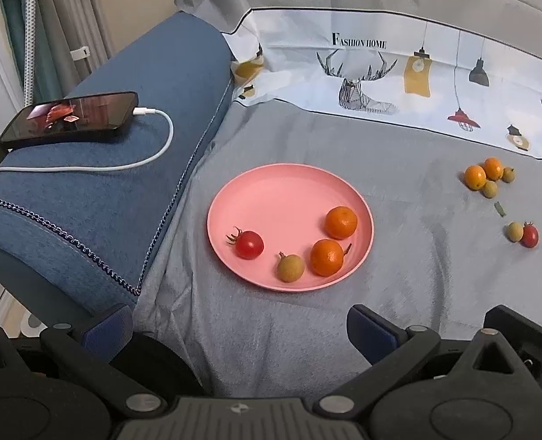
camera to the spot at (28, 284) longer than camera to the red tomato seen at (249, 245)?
No.
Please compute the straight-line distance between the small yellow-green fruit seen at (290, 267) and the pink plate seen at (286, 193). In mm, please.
126 mm.
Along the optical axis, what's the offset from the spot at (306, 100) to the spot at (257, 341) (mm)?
-301 mm.
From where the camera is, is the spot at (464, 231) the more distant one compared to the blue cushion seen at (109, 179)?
Yes.
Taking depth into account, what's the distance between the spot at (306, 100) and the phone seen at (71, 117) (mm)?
443 mm.
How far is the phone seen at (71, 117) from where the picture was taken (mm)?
291 mm.
